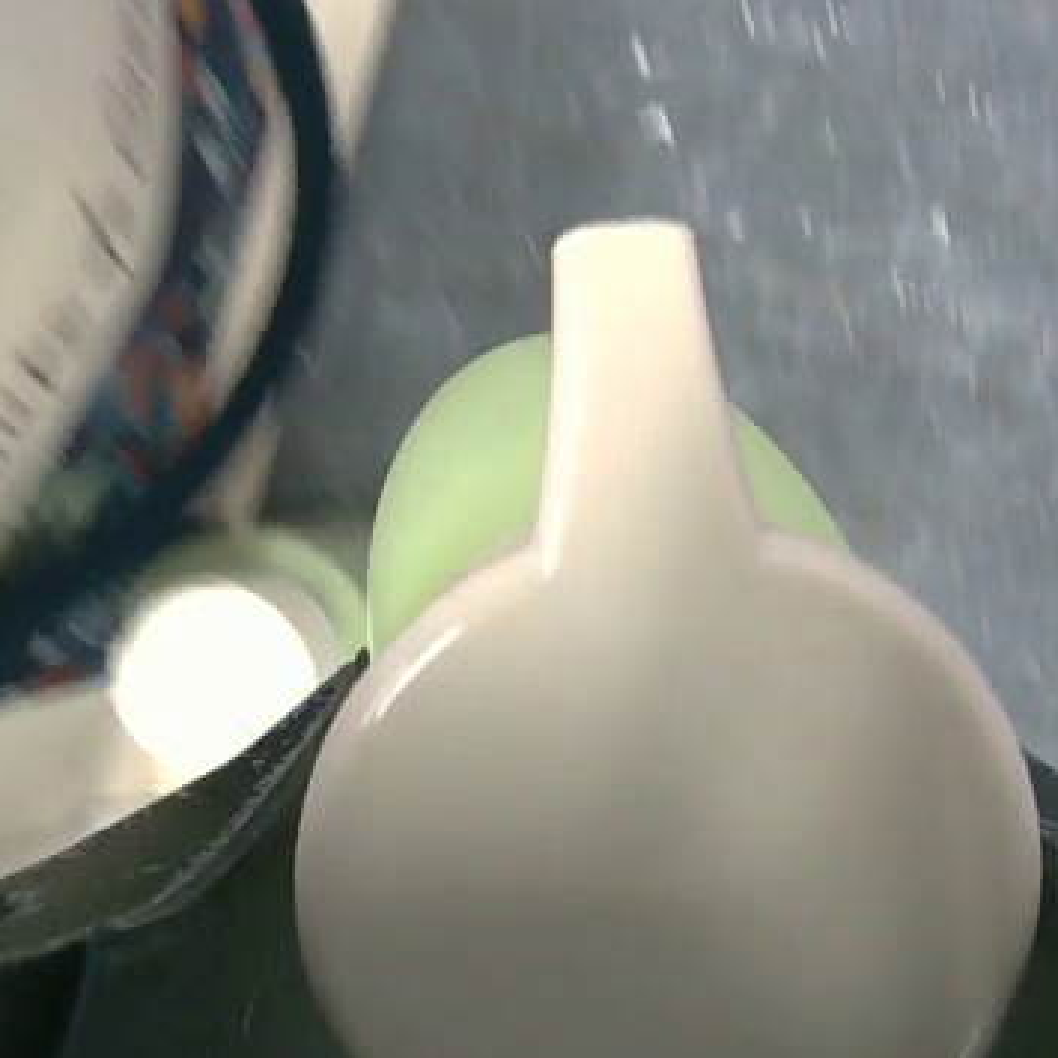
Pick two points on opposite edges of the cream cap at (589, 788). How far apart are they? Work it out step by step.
True span ~ 5.1 cm
Opposite edges: (310, 973), (892, 588)
Span in pixels = sqrt((892 - 310)**2 + (973 - 588)**2) = 698 px
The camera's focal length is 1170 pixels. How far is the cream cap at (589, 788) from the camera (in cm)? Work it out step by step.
Distance = focal length * true span / span in pixels = 1170 * 5.1 / 698 = 8.5 cm
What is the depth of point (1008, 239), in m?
0.437
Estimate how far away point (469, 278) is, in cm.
42.5
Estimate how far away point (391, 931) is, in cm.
8.4
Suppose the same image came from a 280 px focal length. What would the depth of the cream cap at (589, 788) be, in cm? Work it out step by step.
Distance = focal length * true span / span in pixels = 280 * 5.1 / 698 = 2.0 cm
